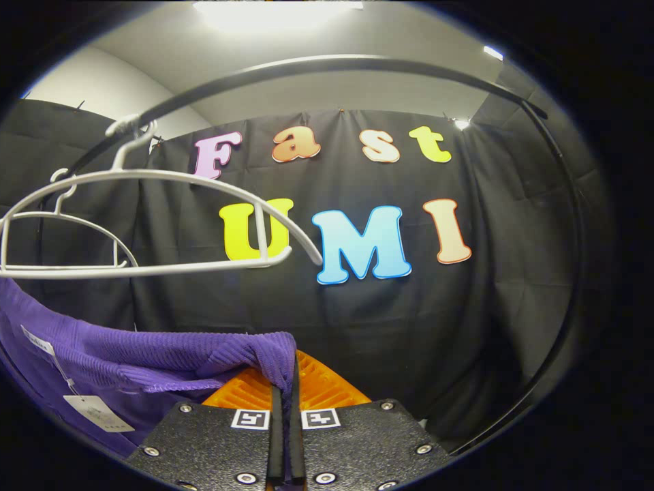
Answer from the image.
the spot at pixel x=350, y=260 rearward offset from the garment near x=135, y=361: 72.7 centimetres.
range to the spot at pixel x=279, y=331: 72.6 centimetres.
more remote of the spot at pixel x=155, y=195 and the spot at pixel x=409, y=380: The spot at pixel x=155, y=195.
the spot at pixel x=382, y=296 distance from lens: 77.5 centimetres.
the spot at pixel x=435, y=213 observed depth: 85.6 centimetres.
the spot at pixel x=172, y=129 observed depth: 137.5 centimetres.
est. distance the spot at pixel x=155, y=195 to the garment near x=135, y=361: 110.7 centimetres.
